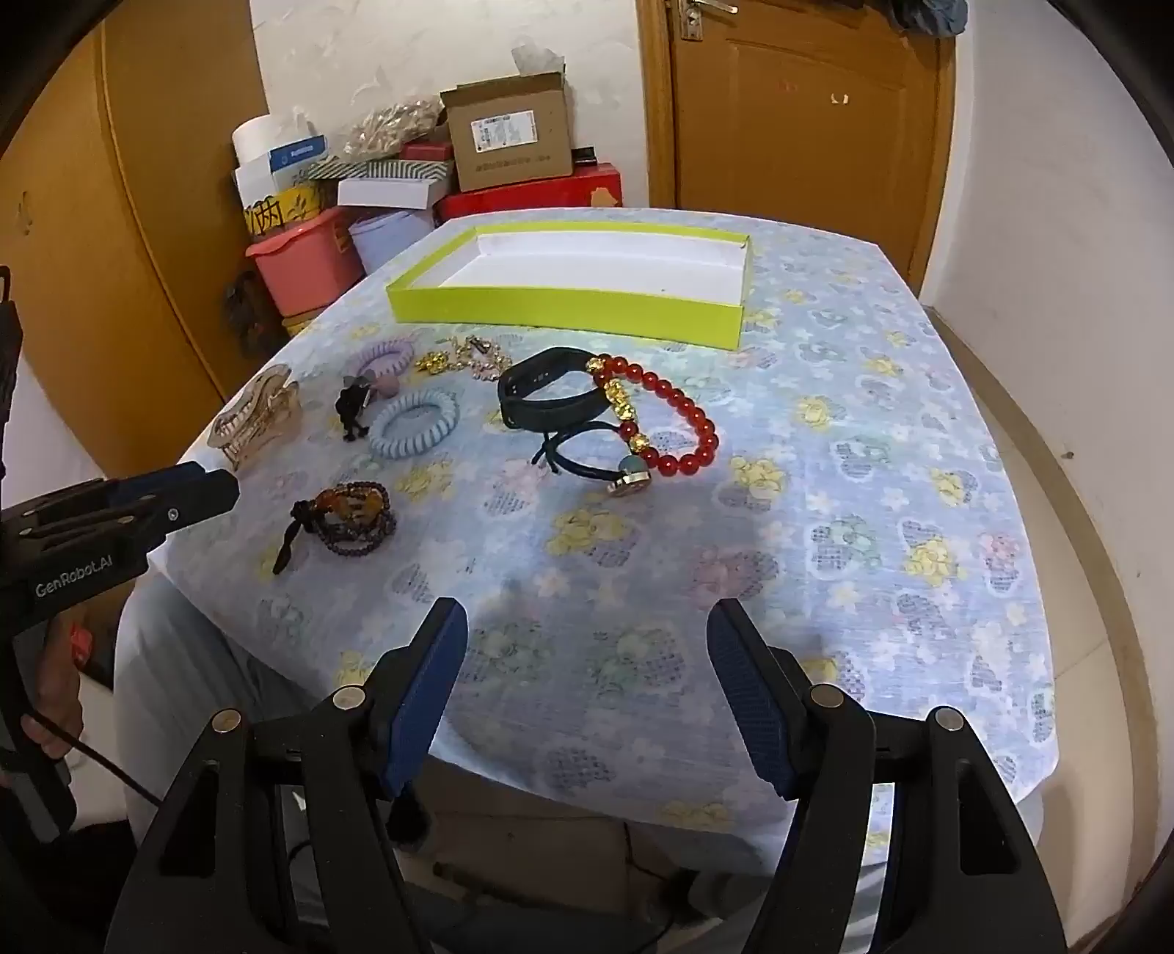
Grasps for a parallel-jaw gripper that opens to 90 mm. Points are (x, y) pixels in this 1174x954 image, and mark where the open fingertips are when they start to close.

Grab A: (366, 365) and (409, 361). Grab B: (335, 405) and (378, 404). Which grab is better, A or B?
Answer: B

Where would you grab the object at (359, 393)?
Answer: [[330, 403], [382, 404]]

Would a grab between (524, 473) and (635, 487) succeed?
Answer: No

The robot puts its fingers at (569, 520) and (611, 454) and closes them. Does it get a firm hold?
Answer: Yes

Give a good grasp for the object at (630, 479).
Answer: [[564, 506], [601, 460]]

